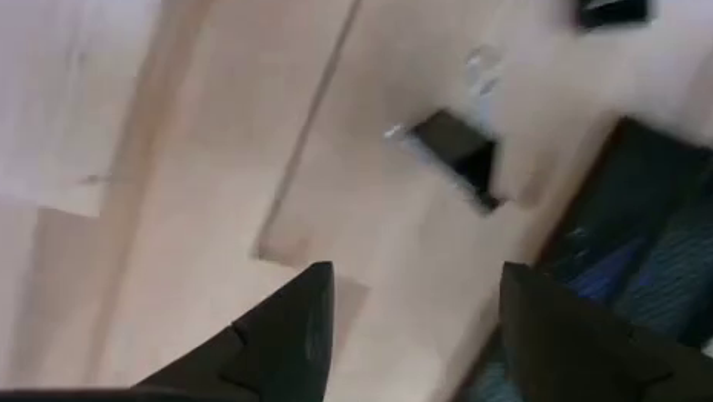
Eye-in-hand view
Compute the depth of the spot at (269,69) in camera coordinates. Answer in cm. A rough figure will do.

approximately 13 cm

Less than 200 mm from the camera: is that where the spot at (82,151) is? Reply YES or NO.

YES

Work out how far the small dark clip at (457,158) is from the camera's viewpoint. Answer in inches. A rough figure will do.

approximately 5 in

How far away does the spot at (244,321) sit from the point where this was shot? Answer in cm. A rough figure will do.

approximately 8 cm

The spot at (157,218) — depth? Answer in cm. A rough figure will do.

approximately 14 cm

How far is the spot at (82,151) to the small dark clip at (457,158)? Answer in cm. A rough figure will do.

approximately 10 cm

